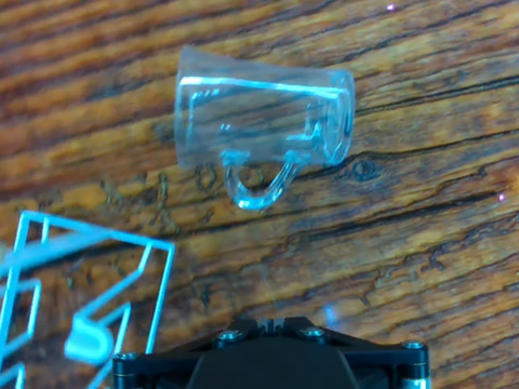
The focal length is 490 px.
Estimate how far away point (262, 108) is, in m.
0.414
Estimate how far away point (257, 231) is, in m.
0.432
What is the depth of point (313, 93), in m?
0.395
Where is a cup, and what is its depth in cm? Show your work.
Pixel: (262, 112)
Opposite edges: (174, 121), (348, 148)
Span in pixels = sqrt((348 - 174)**2 + (148 - 121)**2) = 176 px
Physical span ~ 14.9 cm
Distance from the camera = focal length * physical span / span in pixels = 490 * 14.9 / 176 = 41.5 cm
